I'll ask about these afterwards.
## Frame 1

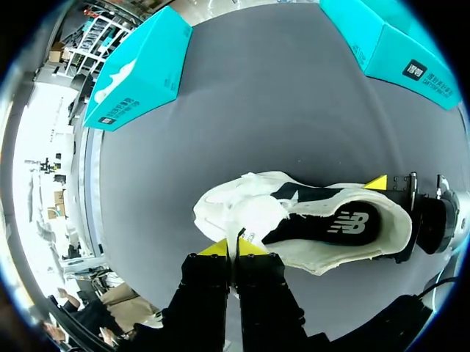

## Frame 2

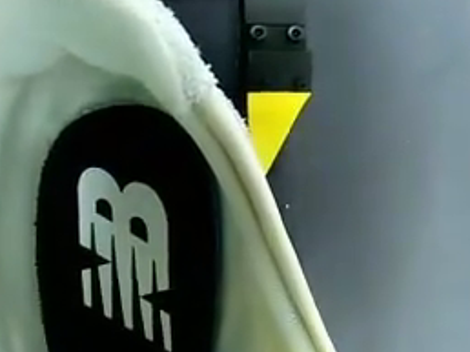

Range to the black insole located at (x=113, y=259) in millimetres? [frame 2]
119 mm
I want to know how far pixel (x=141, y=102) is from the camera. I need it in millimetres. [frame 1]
289 mm
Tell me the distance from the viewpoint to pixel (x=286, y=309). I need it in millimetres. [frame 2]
97 mm
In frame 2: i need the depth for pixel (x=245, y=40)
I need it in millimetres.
114 mm
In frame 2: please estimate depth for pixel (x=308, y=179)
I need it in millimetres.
164 mm
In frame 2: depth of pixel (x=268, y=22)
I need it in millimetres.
114 mm
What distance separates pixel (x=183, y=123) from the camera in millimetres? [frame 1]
294 mm
